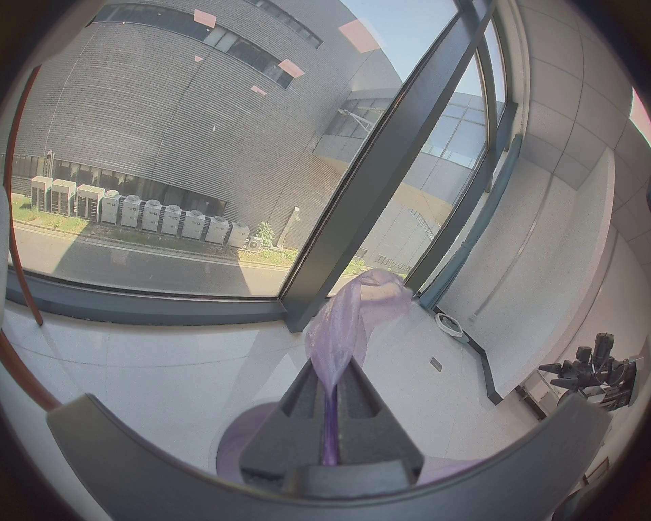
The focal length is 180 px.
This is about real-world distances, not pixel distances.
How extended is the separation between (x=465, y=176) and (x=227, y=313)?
2.15 m

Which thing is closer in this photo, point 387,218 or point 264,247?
point 264,247

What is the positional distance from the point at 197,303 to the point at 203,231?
24.0 cm

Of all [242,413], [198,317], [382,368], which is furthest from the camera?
[382,368]

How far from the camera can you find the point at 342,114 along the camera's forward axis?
1.559ft

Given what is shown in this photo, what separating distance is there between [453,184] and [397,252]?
2.812ft

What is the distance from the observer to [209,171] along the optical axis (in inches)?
14.93

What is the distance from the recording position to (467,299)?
203.6cm

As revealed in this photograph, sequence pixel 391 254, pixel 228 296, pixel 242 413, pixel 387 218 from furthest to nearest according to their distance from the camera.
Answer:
pixel 391 254 → pixel 387 218 → pixel 228 296 → pixel 242 413

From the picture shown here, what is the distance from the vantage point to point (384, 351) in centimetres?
90.8

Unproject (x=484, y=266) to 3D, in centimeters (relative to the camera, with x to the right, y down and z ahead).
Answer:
(218.2, 8.9, 191.7)

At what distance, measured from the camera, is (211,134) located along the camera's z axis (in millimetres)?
329

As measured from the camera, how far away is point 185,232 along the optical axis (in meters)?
0.42

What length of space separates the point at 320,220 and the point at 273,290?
0.35 metres

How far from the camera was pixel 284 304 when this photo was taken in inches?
28.70

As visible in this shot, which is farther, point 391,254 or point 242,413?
point 391,254

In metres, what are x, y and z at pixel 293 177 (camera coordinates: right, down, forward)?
(-0.102, -0.262, 0.524)

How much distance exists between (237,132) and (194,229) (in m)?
0.29

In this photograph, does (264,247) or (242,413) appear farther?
(264,247)

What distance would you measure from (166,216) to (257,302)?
17.45 inches

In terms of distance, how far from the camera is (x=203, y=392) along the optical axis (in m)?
0.33

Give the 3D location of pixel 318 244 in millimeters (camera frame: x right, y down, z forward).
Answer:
(-24, -58, 635)

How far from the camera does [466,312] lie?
2.02 metres
